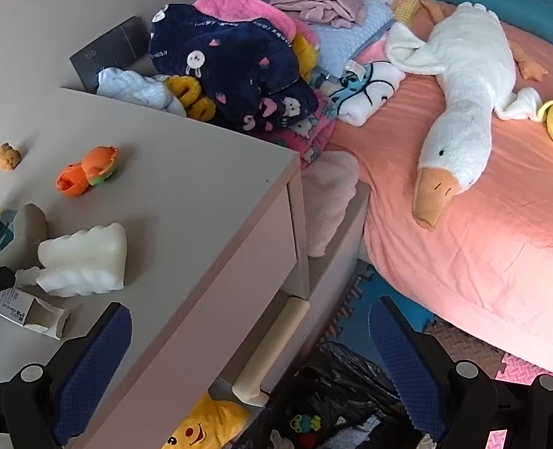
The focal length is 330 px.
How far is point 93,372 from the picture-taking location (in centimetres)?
7.8

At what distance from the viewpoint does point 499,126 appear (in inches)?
25.44

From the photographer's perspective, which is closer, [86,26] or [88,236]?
[88,236]

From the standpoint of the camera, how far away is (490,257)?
0.572 metres

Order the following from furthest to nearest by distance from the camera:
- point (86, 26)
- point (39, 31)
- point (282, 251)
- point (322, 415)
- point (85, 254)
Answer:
1. point (322, 415)
2. point (86, 26)
3. point (39, 31)
4. point (282, 251)
5. point (85, 254)

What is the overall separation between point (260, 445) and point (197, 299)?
0.587m

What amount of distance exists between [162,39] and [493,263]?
2.609 ft

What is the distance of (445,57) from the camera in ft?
2.180

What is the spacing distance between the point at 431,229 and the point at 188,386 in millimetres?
462

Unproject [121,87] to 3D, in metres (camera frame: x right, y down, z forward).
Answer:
(-0.281, -0.253, 0.513)

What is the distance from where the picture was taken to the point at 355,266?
36.78 inches

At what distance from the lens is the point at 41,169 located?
0.323 metres

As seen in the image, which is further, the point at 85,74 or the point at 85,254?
the point at 85,74

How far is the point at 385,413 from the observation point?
0.716m

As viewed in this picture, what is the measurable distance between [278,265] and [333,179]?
0.982ft

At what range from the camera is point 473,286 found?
0.653m

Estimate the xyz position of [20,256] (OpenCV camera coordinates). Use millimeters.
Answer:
(-220, 30, 218)

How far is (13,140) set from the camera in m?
0.389

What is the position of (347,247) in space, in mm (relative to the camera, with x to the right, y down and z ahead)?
(148, 47, 670)

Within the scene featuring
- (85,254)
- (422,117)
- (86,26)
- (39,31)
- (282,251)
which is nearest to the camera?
(85,254)

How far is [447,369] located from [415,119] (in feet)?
2.343

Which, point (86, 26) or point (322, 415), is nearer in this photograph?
point (86, 26)

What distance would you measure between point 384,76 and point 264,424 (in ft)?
2.744
